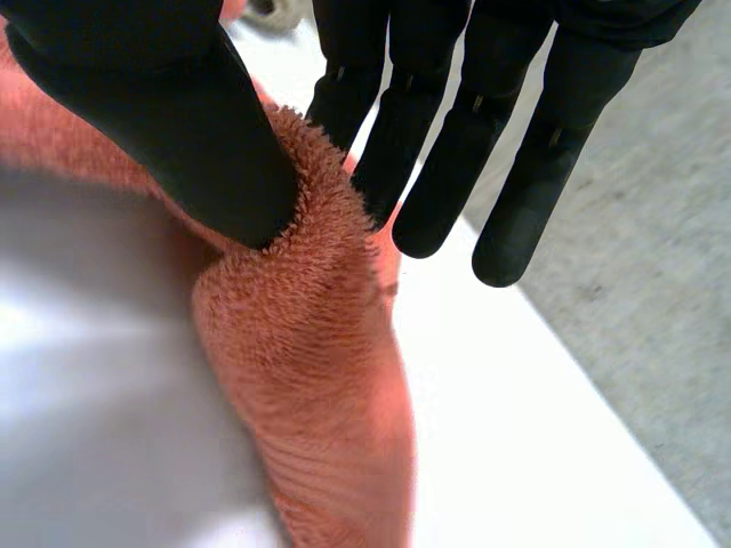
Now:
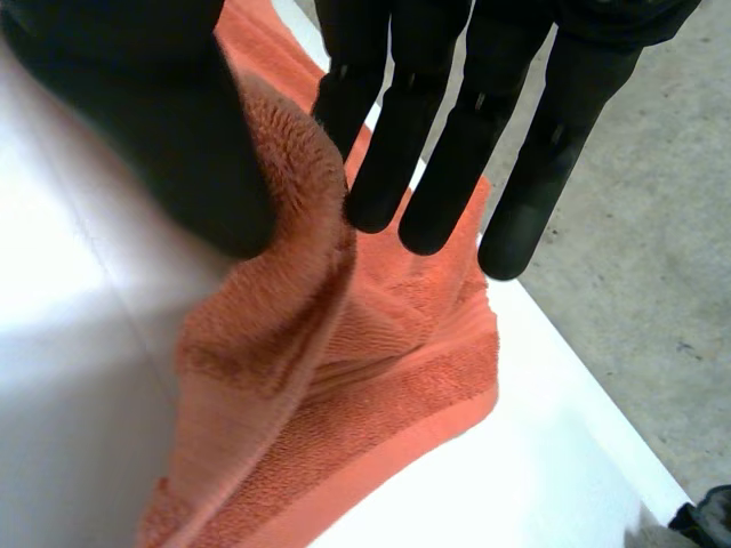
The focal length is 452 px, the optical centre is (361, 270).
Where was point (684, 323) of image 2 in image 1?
out of view
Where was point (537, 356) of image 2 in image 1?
[581, 428]
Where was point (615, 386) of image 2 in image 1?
[666, 459]
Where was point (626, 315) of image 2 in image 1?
[678, 382]
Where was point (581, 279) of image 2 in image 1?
[627, 339]
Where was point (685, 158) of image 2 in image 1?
out of view
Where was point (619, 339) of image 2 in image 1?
[670, 408]
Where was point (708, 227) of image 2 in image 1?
out of view
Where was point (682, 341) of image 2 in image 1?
out of view
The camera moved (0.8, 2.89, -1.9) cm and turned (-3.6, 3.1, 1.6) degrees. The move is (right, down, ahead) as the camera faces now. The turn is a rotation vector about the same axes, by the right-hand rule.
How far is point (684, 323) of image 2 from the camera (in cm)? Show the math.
Match in image 1: out of view, so can't triangulate
Estimated depth ≈ 52.3 cm
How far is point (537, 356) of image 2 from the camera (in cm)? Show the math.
Match in image 1: (581, 428)
Lens distortion: small
Corrected for the turn = (581, 428) rotated by (3.6, -3.1, -1.6) degrees = (551, 388)
Parallax in y = 388 − 356 = 32 px
Pixels from centre = 388 − 270 = 118 px
Depth = (focal length × move down − pixels from centre × move ahead) ÷ parallax = (452 × 2.89 − 118 × (-1.9)) ÷ 32 = (1306.28 − (-224.2)) ÷ 32 = 1530.48 ÷ 32 = 47.8 cm
